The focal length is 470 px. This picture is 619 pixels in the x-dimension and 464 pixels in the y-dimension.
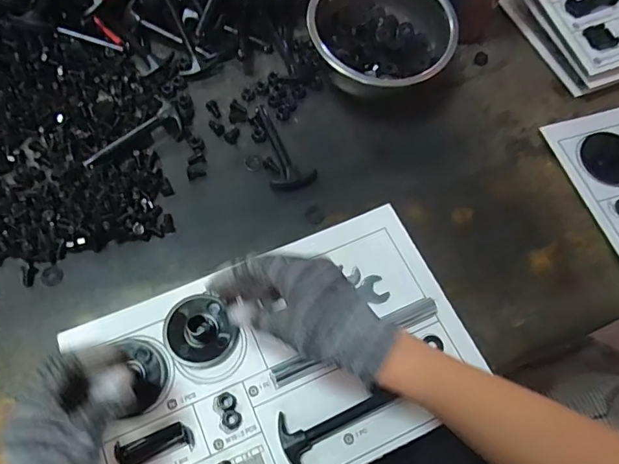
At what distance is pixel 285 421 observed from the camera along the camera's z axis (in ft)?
1.406

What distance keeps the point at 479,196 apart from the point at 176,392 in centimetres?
39.8

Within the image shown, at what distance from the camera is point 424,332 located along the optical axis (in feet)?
1.565

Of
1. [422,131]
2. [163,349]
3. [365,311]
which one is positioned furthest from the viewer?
[422,131]

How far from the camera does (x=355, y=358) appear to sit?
35.5 centimetres

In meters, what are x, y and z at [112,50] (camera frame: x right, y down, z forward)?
(-0.251, -0.231, 0.600)

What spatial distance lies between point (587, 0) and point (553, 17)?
0.046m

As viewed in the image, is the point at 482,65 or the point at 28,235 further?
the point at 482,65

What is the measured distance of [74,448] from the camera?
12.08 inches

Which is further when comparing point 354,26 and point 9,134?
point 354,26

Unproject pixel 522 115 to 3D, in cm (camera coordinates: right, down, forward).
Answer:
(27.0, -14.7, 61.5)

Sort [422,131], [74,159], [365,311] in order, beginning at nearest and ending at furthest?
[365,311] → [74,159] → [422,131]

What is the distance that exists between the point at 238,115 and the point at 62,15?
0.848ft

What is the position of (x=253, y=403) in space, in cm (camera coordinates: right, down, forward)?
(-5.3, 16.1, 43.4)

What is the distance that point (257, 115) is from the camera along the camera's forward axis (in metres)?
0.578

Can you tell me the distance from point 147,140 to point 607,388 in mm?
1083

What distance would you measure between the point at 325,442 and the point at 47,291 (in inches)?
12.45

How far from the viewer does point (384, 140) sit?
0.589m

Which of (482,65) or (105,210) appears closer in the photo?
(105,210)

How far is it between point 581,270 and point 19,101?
668 millimetres

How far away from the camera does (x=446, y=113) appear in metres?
0.612

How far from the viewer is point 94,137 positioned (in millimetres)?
544

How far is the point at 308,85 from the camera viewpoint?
604 mm
